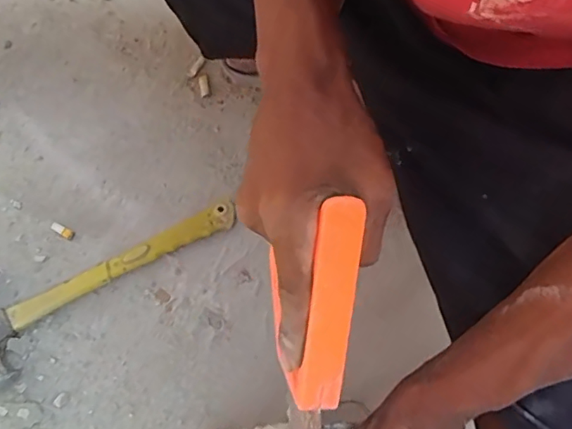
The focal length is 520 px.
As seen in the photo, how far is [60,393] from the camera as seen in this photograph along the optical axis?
0.488m

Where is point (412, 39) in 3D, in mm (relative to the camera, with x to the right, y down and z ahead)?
(82, -114, 346)

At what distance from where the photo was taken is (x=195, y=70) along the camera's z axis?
613 mm

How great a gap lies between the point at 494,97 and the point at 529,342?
15.3 centimetres

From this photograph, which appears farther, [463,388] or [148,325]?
[148,325]

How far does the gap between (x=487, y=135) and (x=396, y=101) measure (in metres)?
0.060

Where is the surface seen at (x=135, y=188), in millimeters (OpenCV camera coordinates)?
(-165, -28, 564)

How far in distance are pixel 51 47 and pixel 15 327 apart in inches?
12.92

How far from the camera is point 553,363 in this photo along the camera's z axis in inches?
10.19

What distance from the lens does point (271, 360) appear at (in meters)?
0.515

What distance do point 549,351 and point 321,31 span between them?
194 mm

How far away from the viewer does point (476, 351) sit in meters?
0.283

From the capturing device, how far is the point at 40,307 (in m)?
0.496

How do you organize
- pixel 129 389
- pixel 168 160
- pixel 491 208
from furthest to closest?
pixel 168 160 → pixel 129 389 → pixel 491 208

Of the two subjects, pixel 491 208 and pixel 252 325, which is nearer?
pixel 491 208

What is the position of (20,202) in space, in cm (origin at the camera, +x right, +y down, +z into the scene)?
(-28.5, -1.3, 54.7)

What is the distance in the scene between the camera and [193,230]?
54.0cm

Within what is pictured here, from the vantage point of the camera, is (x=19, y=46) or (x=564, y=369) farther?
(x=19, y=46)

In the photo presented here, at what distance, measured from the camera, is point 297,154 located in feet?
0.868

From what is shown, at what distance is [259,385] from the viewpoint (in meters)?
0.507

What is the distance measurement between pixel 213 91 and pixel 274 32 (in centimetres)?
33.4

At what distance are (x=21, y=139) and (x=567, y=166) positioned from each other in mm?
530

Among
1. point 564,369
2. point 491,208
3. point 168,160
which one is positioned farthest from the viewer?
point 168,160
